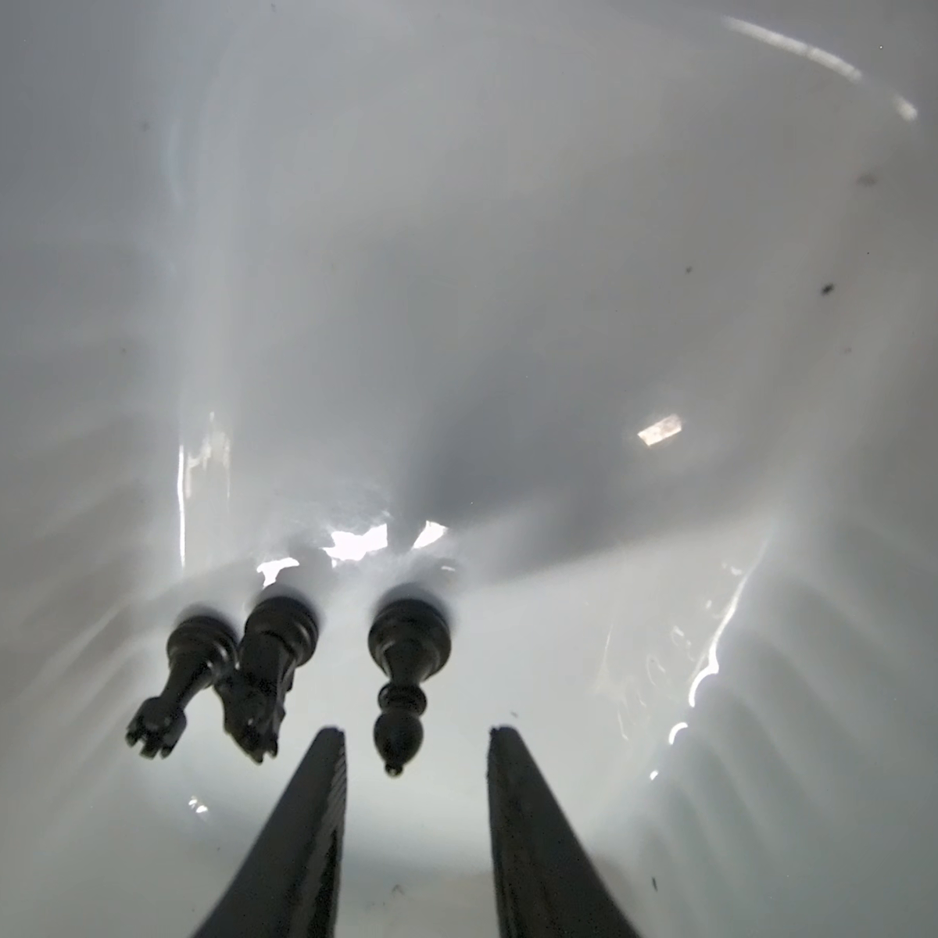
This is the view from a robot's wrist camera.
1. For someone standing across from the camera and looking straight back at it, is the rook to the right or left of the bishop? Return JSON.
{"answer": "right"}
2. Which of the two gets the smaller horizontal pixel coordinate, the rook or the bishop? Return JSON.
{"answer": "the rook"}
3. Sweeping your eyes across from the right edge, would the knight be seen before or after the midpoint? Return JSON.
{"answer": "after"}
4. Which side edge of the frame is the knight farthest from: left or right? Return JSON.
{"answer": "right"}
